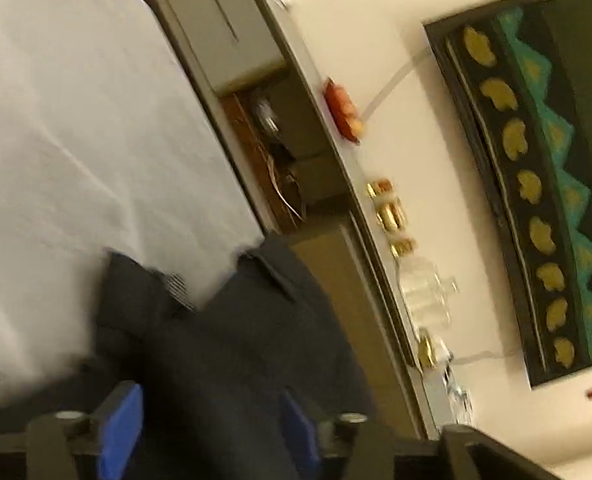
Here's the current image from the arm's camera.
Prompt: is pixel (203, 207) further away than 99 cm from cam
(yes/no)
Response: no

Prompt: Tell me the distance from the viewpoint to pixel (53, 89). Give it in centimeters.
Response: about 27.2 cm

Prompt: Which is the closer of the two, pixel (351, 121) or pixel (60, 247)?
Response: pixel (60, 247)

